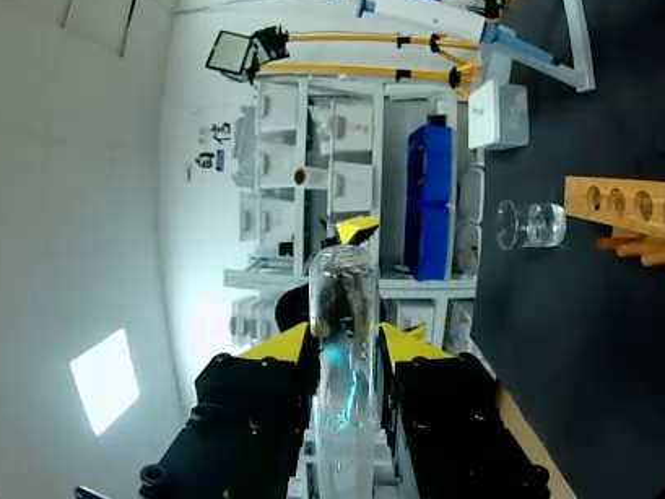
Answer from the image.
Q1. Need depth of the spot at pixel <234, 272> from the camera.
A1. Maybe 1.97 metres.

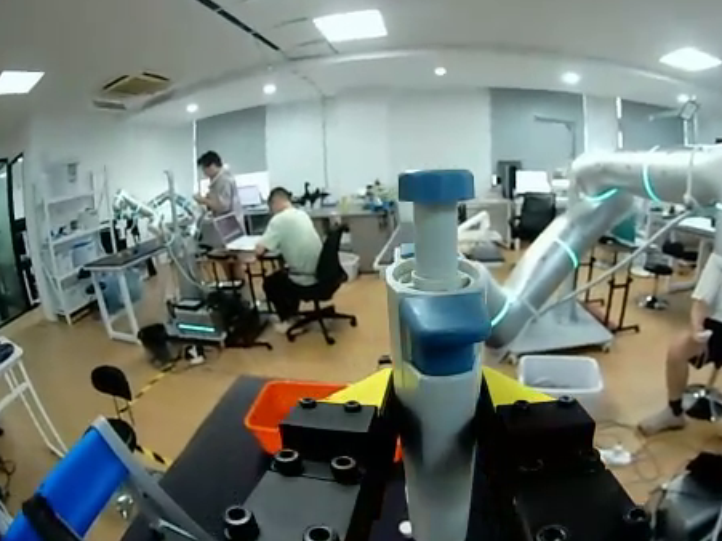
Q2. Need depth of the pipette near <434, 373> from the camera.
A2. Maybe 0.08 metres.

